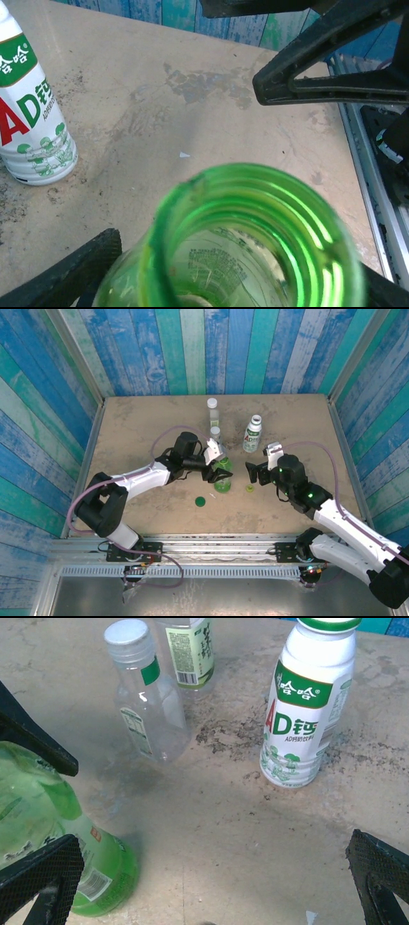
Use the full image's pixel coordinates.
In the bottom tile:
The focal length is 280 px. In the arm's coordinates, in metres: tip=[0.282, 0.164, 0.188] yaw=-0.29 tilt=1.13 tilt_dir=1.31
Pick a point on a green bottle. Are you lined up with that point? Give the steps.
Green bottle: pixel (34, 826)
Where the gripper would land, going straight down: (228, 916)
Gap right in the image ~ -0.093 m
Gap up in the image ~ 0.021 m
Image right, in the arm's axes = (cos(yaw), sin(yaw)) = (cos(-0.29), sin(-0.29)) = (0.958, -0.286)
Image up, in the arm's axes = (-sin(yaw), cos(yaw)) = (0.286, 0.958)
Move = gap right * image right + gap up * image up = -0.093 * (0.958, -0.286) + 0.021 * (0.286, 0.958) = (-0.083, 0.047) m
New position = tip + move = (0.282, 0.164) + (-0.083, 0.047) = (0.199, 0.211) m
Length of the move = sqrt((-0.083)**2 + 0.047**2) = 0.095 m
Lined up (within 0.02 m)? 0.095 >= 0.02, so no
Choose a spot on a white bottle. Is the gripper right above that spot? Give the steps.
White bottle: pixel (308, 692)
Where the gripper would land, going straight down: (228, 916)
Gap right in the image ~ 0.067 m
Gap up in the image ~ 0.126 m
Image right, in the arm's axes = (cos(yaw), sin(yaw)) = (cos(-0.29), sin(-0.29)) = (0.958, -0.286)
Image up, in the arm's axes = (-sin(yaw), cos(yaw)) = (0.286, 0.958)
Move = gap right * image right + gap up * image up = 0.067 * (0.958, -0.286) + 0.126 * (0.286, 0.958) = (0.100, 0.102) m
New position = tip + move = (0.282, 0.164) + (0.100, 0.102) = (0.382, 0.266) m
Length of the move = sqrt(0.100**2 + 0.102**2) = 0.143 m
Lined up (within 0.02 m)? 0.143 >= 0.02, so no
